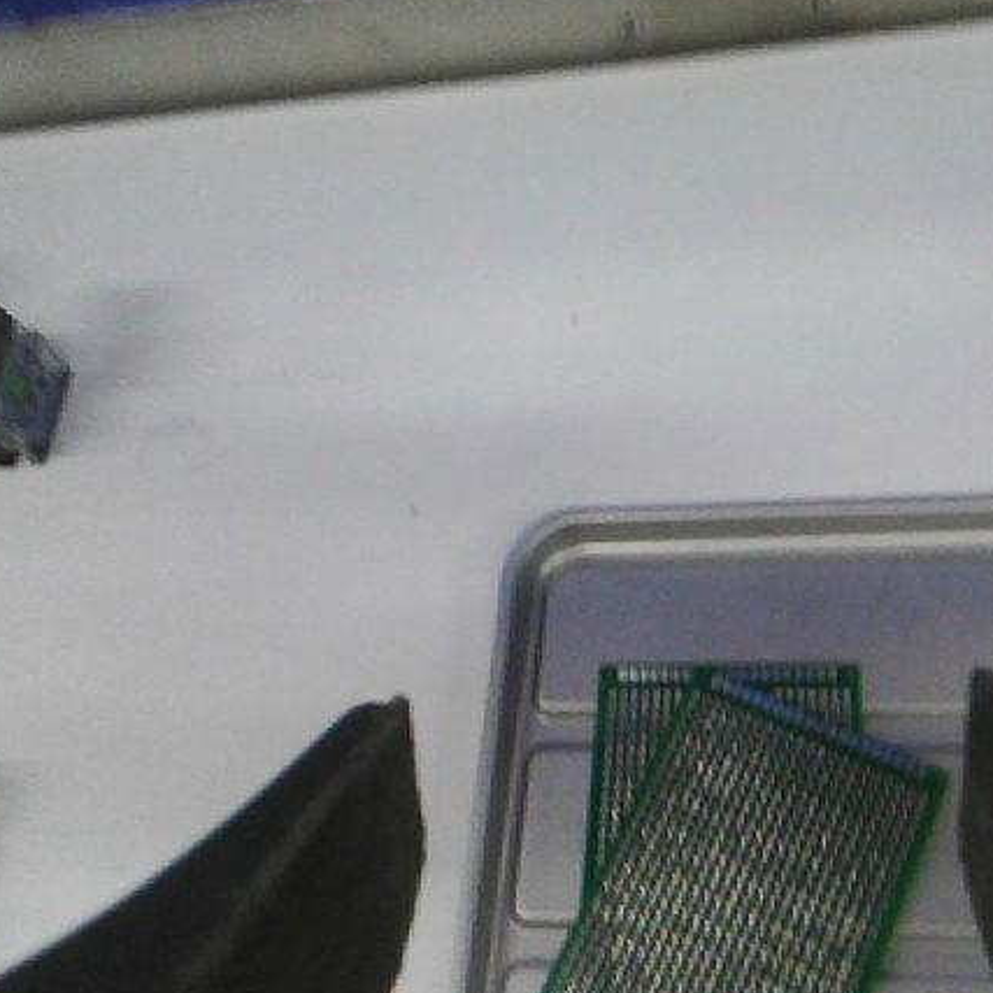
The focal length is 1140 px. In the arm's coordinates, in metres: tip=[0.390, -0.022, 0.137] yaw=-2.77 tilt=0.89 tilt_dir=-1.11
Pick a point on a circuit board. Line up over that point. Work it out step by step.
Circuit board: pixel (740, 894)
Spot straight below the gripper: (772, 956)
Gap right in the image: about -0.006 m
Gap up in the image: about 0.012 m
Image right, in the arm's axes = (cos(yaw), sin(yaw)) = (cos(-2.77), sin(-2.77)) = (-0.932, -0.363)
Image up, in the arm's axes = (-sin(yaw), cos(yaw)) = (0.363, -0.932)
Move = gap right * image right + gap up * image up = -0.006 * (-0.932, -0.363) + 0.012 * (0.363, -0.932) = (0.010, -0.009) m
Goal = tip + move = (0.390, -0.022) + (0.010, -0.009) = (0.400, -0.031) m
Distance to move = sqrt(0.010^2 + (-0.009)^2) = 0.013 m
Lined up to begin with (within 0.02 m)? 0.013 < 0.02, so yes
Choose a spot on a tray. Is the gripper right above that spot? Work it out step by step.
Tray: pixel (861, 531)
Spot straight below the gripper: (772, 956)
Gap right in the image: about 0.026 m
Gap up in the image: about 0.092 m
Image right, in the arm's axes = (cos(yaw), sin(yaw)) = (cos(-2.77), sin(-2.77)) = (-0.932, -0.363)
Image up, in the arm's axes = (-sin(yaw), cos(yaw)) = (0.363, -0.932)
Move = gap right * image right + gap up * image up = 0.026 * (-0.932, -0.363) + 0.092 * (0.363, -0.932) = (0.009, -0.095) m
Goal = tip + move = (0.390, -0.022) + (0.009, -0.095) = (0.399, -0.117) m
Distance to move = sqrt(0.009^2 + (-0.095)^2) = 0.095 m
Lined up (within 0.02 m)? 0.095 >= 0.02, so no
